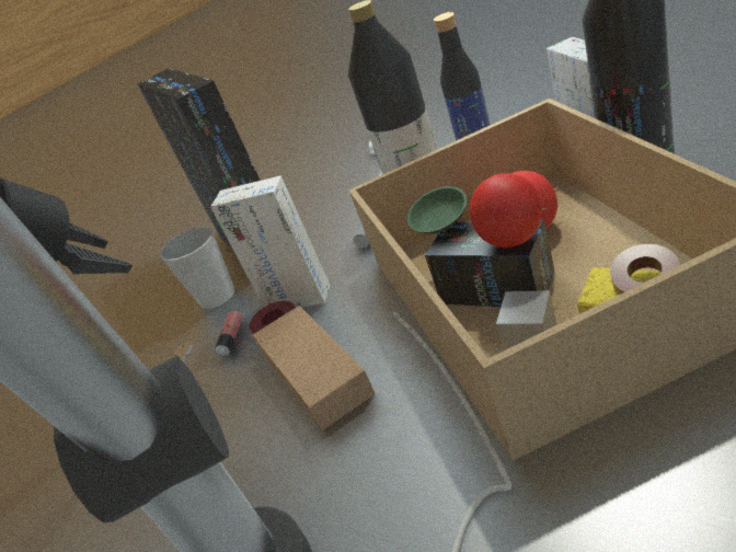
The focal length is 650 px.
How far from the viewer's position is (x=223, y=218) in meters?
0.811

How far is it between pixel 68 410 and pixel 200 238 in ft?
2.024

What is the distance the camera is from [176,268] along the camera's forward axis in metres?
0.910

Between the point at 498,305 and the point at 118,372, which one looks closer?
the point at 118,372

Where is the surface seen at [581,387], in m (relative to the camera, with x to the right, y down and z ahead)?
(0.185, 0.097, 0.564)

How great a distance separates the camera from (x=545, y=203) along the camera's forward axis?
79.2 centimetres

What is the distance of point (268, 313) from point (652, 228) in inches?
19.34

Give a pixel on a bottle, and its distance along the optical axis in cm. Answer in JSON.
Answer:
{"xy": [388, 92], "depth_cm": 84.3}

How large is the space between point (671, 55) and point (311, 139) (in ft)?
2.305

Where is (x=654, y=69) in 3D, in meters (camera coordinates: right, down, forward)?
(0.324, -0.234, 0.736)

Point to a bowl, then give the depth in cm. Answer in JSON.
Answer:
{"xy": [437, 210], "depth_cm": 80.1}

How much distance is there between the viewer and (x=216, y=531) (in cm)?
48.4

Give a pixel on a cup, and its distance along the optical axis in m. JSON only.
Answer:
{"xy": [199, 266], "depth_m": 0.911}

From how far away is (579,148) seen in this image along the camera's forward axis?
2.764 feet

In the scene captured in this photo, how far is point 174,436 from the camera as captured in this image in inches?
16.70

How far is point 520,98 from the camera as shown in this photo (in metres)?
1.202

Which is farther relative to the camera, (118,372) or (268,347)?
(268,347)

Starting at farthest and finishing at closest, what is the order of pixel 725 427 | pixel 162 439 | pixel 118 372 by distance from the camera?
1. pixel 725 427
2. pixel 162 439
3. pixel 118 372

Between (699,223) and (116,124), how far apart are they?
5.985 feet

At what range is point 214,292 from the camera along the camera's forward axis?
37.16 inches
